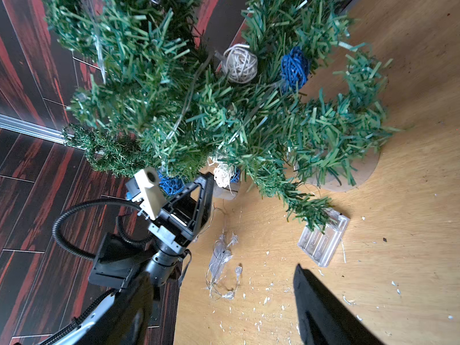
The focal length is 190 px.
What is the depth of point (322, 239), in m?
0.290
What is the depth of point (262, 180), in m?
0.242
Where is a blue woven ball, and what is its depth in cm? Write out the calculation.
Position in the image: (295, 63)
Edge pixels: (284, 55), (304, 83)
Apparent size = √((304 - 284)² + (83 - 55)²) = 34 px
True size ≈ 2.7 cm
Distance = focal length × true size / apparent size = 190 × 2.7 / 34 = 15.1 cm
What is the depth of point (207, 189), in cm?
30.2
